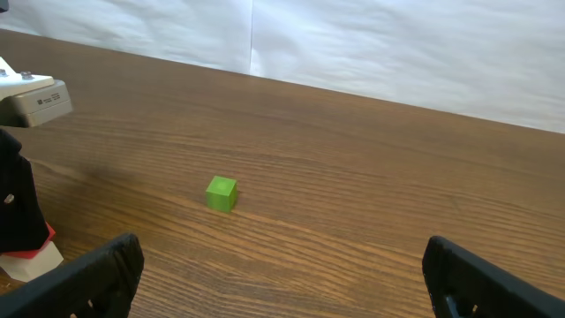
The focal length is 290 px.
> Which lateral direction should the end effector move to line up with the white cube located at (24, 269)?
Left
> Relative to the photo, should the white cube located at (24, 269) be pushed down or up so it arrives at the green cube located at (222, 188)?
Up
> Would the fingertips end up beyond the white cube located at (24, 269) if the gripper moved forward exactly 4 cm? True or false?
False
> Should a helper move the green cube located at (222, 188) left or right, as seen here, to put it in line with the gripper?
Right
